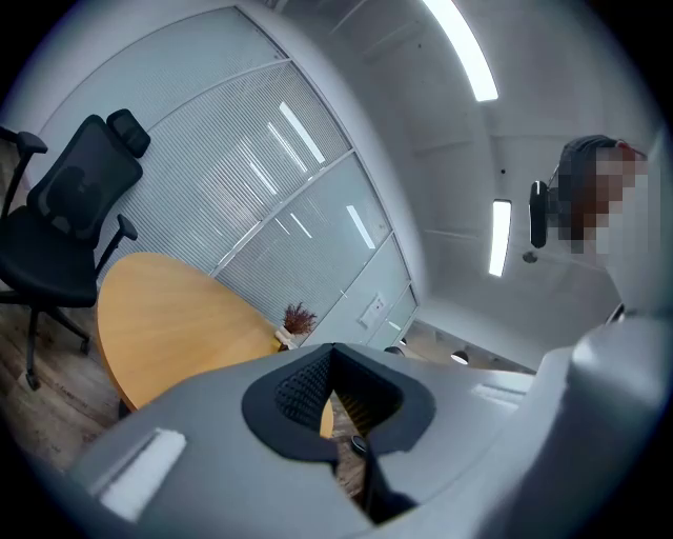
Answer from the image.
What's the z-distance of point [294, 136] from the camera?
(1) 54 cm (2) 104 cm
2
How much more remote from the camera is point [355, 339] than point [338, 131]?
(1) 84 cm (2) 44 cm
1
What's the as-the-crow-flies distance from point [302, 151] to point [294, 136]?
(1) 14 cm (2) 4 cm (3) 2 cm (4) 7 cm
1
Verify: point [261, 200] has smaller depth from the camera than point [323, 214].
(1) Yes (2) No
1
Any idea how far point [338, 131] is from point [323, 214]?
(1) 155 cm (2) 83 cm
2
